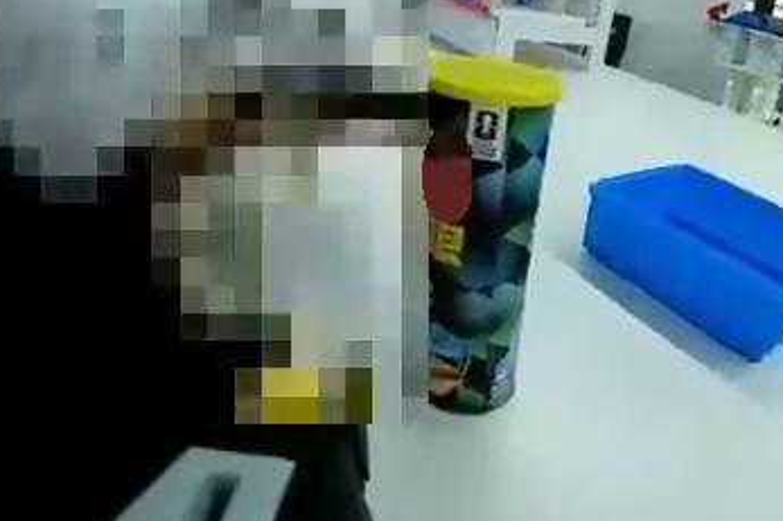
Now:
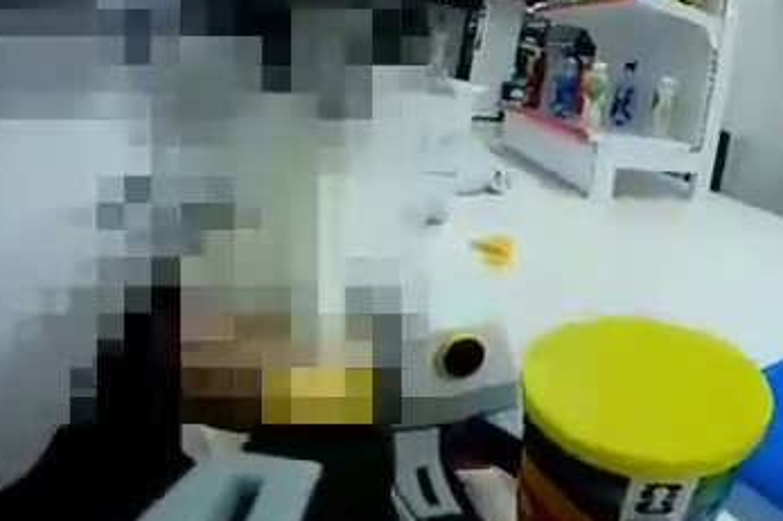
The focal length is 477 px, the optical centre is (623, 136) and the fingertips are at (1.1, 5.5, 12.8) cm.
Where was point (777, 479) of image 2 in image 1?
[635, 262]
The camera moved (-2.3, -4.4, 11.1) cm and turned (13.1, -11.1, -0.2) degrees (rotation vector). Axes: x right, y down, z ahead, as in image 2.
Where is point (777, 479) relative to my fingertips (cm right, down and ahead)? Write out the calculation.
Same point in image 1: (635, 262)
Lens distortion: too large to triangulate
Depth by eye ≈ 27.2 cm
Right of the camera ≈ 11.3 cm
Down from the camera ≈ 25.4 cm
Offset = (right, down, depth) - fingertips = (11.3, 25.4, 27.2) - (1.1, 5.5, 12.8) = (10.2, 19.9, 14.4) cm
Is that point where the fingertips would close? no
